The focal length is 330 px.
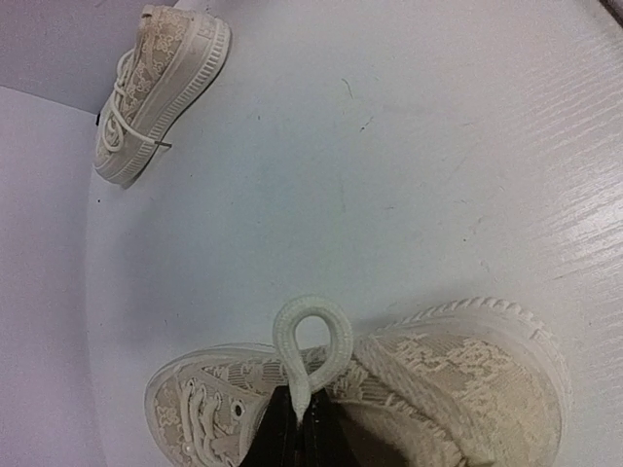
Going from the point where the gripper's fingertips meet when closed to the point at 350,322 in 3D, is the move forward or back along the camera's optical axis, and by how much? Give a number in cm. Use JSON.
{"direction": "forward", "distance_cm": 6.5}

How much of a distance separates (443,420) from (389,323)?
0.082 metres

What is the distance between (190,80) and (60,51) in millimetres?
486

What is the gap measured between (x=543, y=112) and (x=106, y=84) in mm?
780

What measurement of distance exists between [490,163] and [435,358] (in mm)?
90

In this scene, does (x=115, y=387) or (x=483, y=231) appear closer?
(x=483, y=231)

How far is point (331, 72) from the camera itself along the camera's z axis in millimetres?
192

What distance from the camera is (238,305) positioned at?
0.707 ft

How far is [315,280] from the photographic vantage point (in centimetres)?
17.7

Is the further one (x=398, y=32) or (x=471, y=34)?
(x=398, y=32)

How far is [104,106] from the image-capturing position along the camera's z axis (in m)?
0.632

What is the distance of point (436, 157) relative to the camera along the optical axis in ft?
0.468

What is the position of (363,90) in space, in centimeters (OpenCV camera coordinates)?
(3.4, -7.7, 17.5)

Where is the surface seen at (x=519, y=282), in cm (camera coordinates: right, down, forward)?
(8.6, 2.2, 11.2)

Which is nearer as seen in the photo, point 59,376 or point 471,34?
point 471,34

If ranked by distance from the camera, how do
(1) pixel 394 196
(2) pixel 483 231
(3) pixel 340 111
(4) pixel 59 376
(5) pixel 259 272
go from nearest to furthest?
(2) pixel 483 231, (1) pixel 394 196, (3) pixel 340 111, (5) pixel 259 272, (4) pixel 59 376

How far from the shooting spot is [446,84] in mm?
143

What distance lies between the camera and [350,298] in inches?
6.36

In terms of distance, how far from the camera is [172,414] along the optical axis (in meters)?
0.158

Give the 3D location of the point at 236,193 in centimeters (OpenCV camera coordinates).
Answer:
(-4.8, -2.5, 23.4)

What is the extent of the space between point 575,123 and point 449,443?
12.9 cm

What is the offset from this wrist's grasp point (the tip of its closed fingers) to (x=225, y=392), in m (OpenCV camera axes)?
(-0.035, 0.021, 0.038)

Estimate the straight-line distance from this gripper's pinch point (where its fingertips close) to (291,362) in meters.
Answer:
0.011

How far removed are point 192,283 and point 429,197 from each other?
0.640ft

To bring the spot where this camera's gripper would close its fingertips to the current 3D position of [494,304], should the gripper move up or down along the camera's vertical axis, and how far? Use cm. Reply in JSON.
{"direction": "up", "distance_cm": 2.1}

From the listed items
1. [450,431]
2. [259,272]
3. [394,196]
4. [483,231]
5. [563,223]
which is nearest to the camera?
[450,431]

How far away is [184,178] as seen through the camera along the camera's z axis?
289 millimetres
